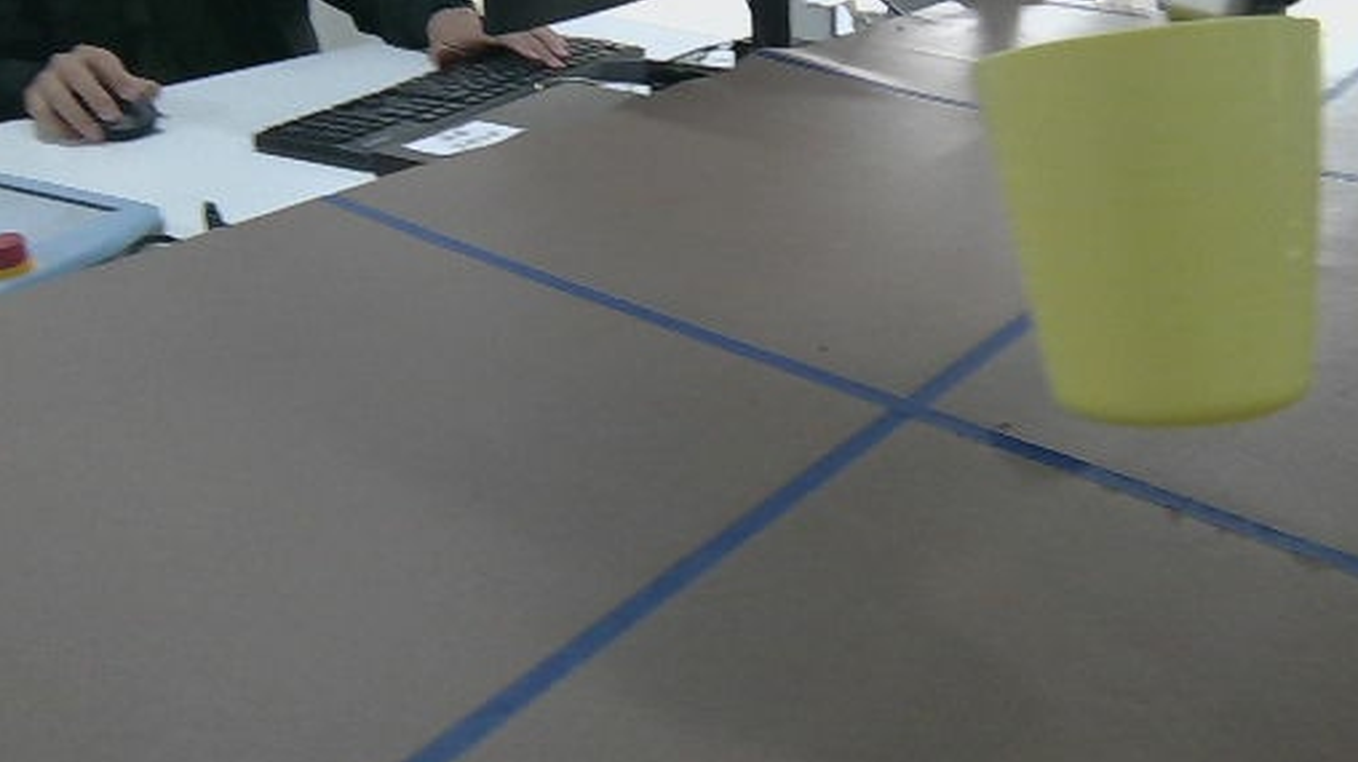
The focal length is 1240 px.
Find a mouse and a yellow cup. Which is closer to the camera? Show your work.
Mouse: at (140, 116), depth ≈ 97.4 cm
Yellow cup: at (1156, 148), depth ≈ 27.2 cm
Depths: 27.2 < 97.4
Answer: yellow cup
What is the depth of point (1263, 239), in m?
0.282
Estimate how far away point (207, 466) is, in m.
0.425
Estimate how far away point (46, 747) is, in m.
0.311
